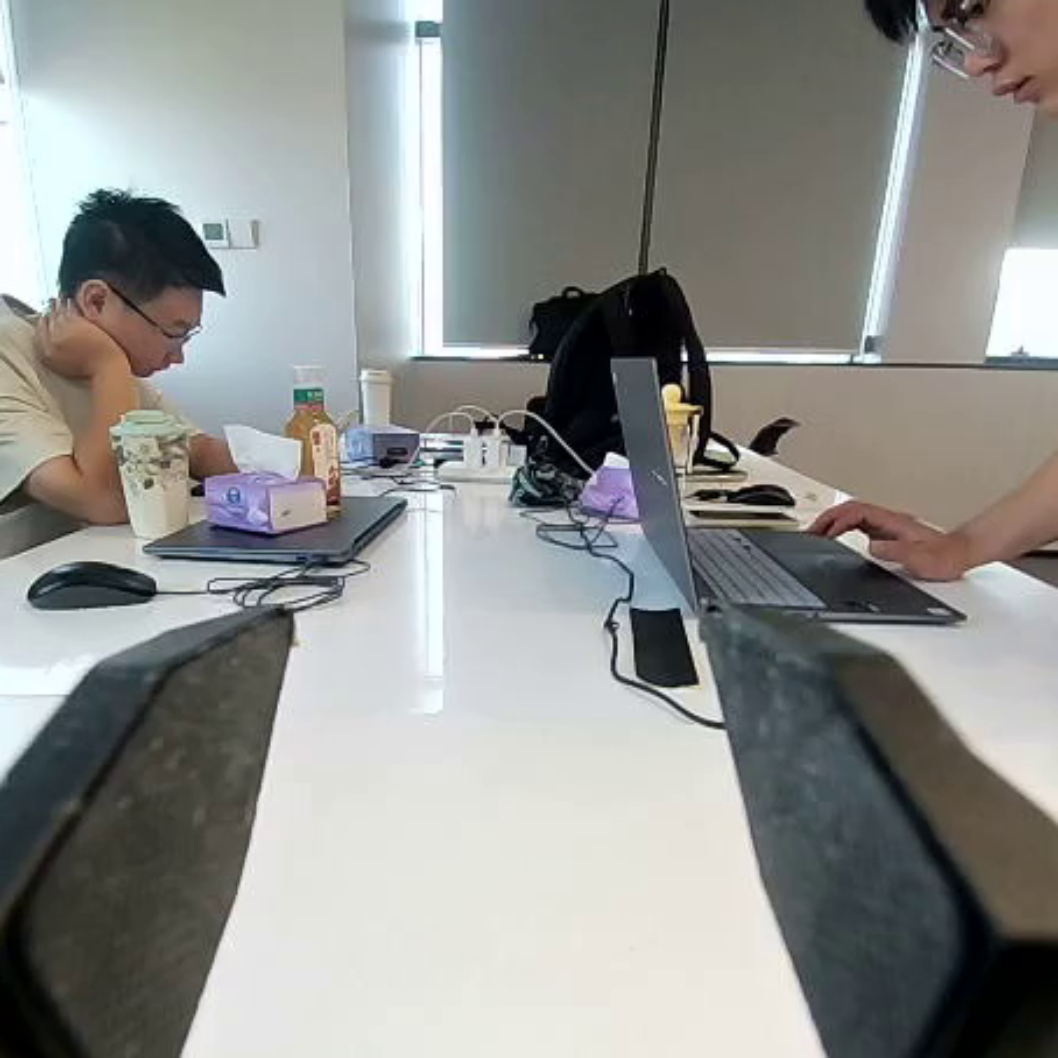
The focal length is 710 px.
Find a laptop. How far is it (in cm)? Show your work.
Pixel: (332, 541)
Opposite edges: (180, 559), (393, 521)
Span in pixels = √((393 - 180)² + (559 - 521)²) = 216 px
Real span ≈ 26.7 cm
Distance from the camera = focal length × real span / span in pixels = 710 × 26.7 / 216 = 87.8 cm
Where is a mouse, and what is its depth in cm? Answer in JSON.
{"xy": [82, 586], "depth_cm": 65.7}
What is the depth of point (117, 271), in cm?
101.1
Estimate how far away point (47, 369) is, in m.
1.026
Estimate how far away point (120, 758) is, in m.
0.063
